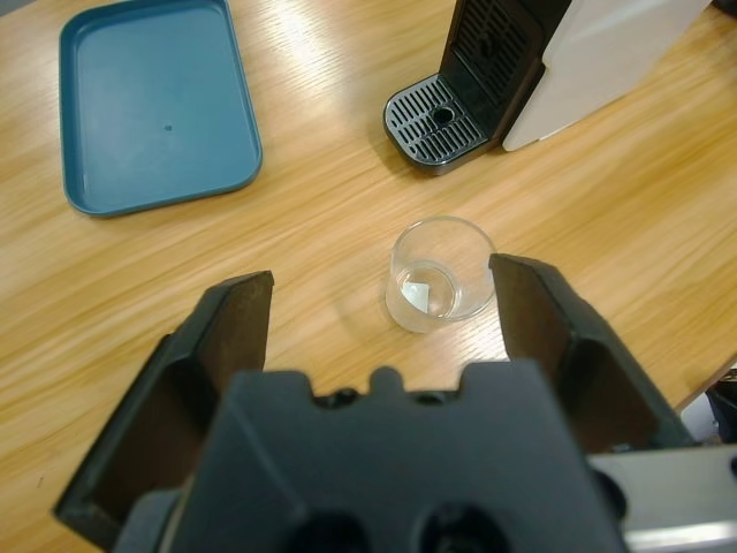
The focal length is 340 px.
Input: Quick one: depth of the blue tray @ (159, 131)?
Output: 0.316 m
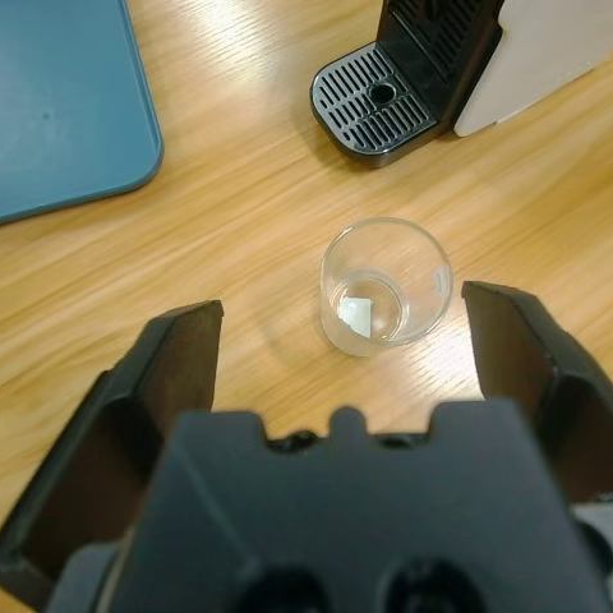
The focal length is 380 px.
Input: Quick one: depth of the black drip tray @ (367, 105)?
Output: 0.284 m
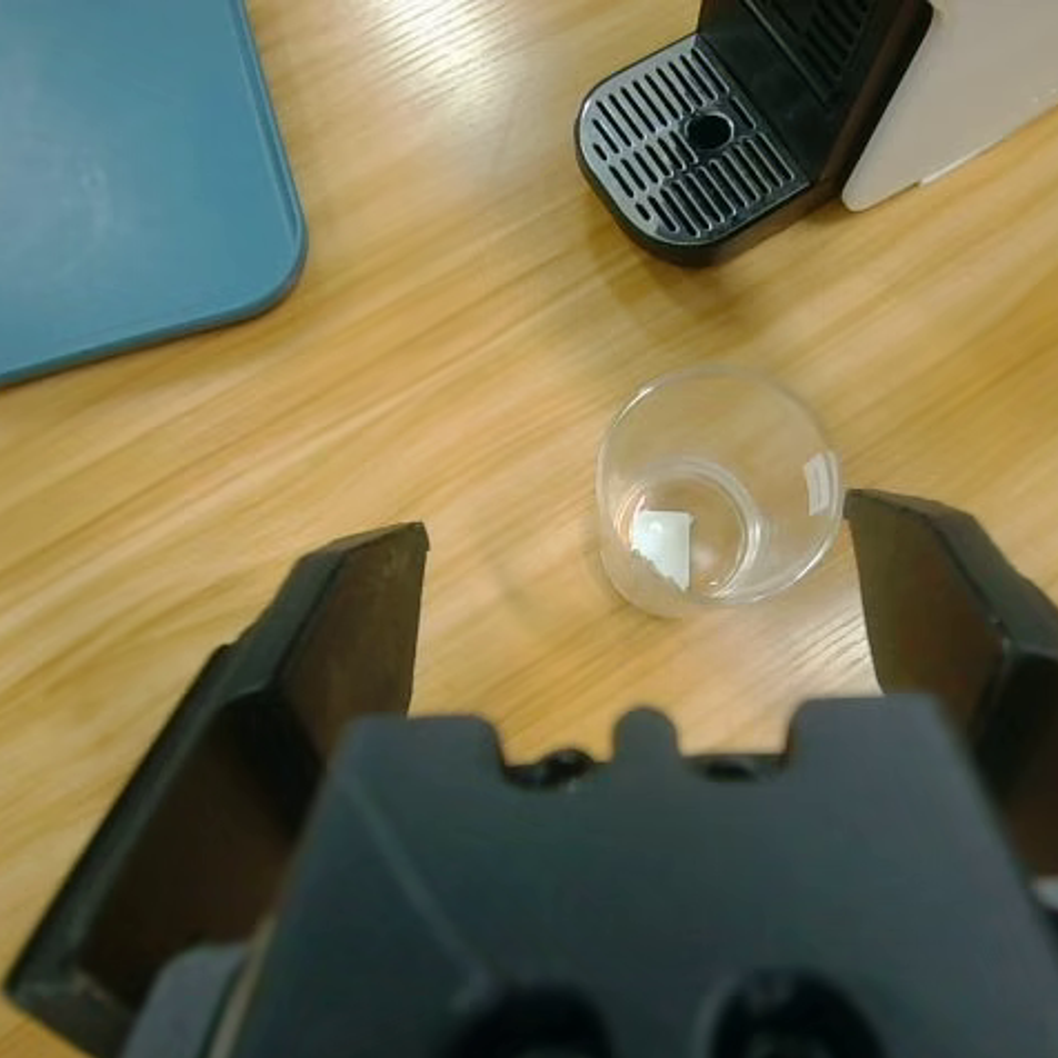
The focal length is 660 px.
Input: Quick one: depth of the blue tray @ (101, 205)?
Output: 0.265 m
